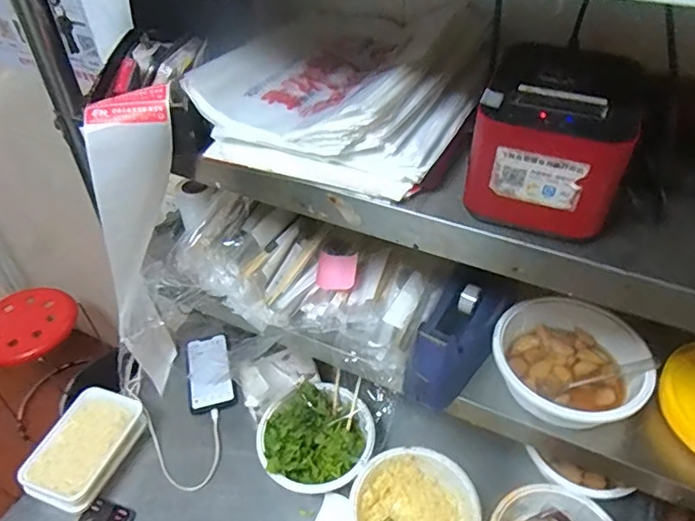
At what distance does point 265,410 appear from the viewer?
86.7cm

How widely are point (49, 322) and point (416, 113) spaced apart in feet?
4.941

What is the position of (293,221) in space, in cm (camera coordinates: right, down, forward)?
(-7.8, -5.8, 80.2)

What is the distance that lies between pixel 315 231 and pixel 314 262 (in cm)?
4.9

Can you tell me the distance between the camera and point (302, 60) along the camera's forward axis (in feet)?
2.132

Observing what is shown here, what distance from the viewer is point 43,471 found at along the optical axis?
80.4cm

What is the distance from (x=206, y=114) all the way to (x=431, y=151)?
0.232 m

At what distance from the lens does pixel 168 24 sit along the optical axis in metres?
0.740

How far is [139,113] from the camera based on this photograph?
55.2cm

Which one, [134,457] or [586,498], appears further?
[134,457]

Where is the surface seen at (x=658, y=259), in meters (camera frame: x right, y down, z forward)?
(0.266, -0.001, 0.469)

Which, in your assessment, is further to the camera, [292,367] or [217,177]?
[292,367]

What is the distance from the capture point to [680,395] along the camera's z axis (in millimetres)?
632

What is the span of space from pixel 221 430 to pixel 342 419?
0.210 metres

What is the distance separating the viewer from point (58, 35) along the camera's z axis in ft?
2.090

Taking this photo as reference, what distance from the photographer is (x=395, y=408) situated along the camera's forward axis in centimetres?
88.2

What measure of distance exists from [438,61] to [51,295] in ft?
5.112

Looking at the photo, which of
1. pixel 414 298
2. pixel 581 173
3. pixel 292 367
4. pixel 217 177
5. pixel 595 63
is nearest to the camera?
pixel 581 173

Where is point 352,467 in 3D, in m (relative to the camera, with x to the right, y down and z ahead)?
(0.007, 0.298, 0.789)

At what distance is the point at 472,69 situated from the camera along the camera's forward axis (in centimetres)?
64.5

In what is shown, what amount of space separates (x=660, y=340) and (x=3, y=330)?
5.875 ft

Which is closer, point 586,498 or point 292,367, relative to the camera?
point 586,498

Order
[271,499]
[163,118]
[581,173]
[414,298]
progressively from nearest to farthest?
[581,173] → [163,118] → [414,298] → [271,499]
